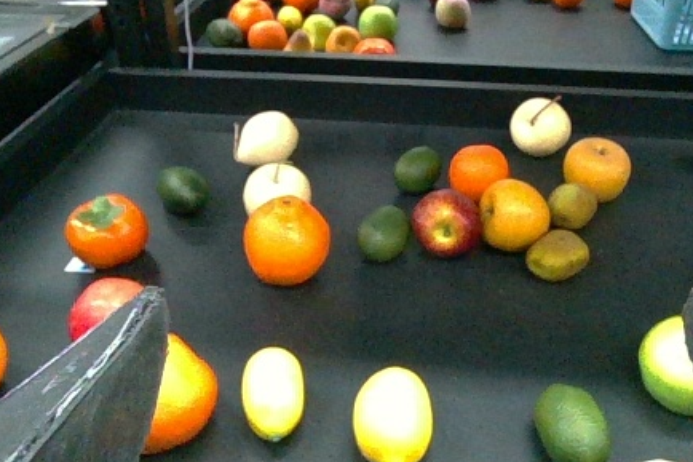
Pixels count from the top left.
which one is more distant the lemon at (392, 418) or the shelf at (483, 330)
the shelf

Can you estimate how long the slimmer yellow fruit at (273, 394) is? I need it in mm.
80 mm

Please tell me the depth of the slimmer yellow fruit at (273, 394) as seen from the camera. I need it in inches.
21.3 in

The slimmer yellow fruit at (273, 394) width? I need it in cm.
5.5 cm

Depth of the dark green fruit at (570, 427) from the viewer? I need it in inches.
20.4 in

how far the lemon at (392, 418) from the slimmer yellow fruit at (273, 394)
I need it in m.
0.104 m

